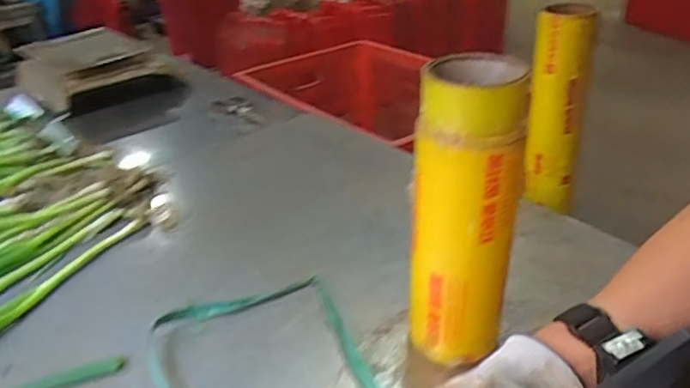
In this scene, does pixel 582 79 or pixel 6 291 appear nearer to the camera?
pixel 6 291

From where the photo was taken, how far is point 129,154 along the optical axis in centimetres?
120.9

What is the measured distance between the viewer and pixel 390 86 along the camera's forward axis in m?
1.895

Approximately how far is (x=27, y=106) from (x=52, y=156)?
8.55 inches

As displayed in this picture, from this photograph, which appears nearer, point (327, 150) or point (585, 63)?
point (585, 63)

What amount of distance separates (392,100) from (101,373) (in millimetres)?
1481

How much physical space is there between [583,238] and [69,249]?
748 mm

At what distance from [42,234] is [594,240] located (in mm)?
804

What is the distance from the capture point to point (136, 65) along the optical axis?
1437 mm

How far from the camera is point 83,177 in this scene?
3.217 feet

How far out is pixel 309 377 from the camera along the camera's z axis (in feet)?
1.965

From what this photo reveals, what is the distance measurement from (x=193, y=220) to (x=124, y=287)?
19.5 cm

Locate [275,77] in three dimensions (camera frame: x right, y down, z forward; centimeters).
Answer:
(-21.1, -35.1, 169.9)

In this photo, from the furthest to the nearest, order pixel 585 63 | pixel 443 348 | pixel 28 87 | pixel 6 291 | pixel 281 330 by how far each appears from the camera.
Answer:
pixel 28 87 > pixel 585 63 > pixel 6 291 > pixel 281 330 > pixel 443 348

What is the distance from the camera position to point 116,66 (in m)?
1.389

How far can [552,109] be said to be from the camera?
892 mm

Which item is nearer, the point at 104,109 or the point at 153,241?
the point at 153,241

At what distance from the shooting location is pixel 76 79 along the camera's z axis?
4.466 ft

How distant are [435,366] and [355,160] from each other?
48.8cm

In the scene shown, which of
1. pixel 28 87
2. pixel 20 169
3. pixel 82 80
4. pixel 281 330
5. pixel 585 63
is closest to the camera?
pixel 281 330

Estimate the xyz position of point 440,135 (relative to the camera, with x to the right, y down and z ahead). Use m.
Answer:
(0.080, -0.049, 0.473)

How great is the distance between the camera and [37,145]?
3.382 ft

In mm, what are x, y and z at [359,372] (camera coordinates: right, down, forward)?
(15, 192, 603)
